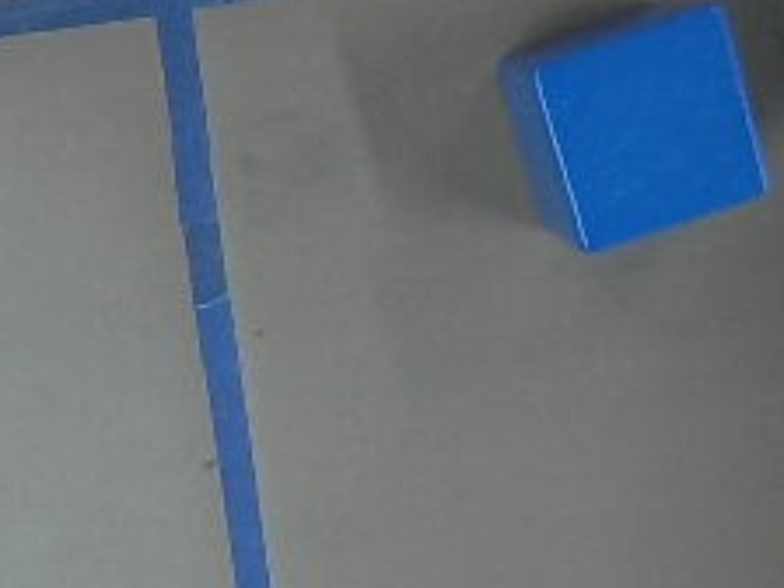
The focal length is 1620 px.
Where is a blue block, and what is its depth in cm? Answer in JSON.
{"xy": [638, 141], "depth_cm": 39.9}
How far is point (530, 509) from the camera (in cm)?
47.3
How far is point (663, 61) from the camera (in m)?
0.395
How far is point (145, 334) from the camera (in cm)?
45.6
